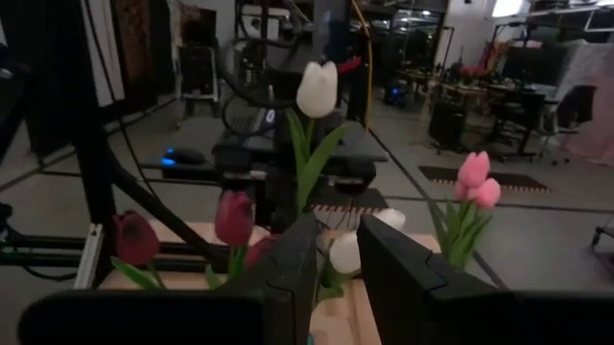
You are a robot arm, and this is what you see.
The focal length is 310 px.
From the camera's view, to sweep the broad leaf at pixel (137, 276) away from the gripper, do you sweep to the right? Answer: no
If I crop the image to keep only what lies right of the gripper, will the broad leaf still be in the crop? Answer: no
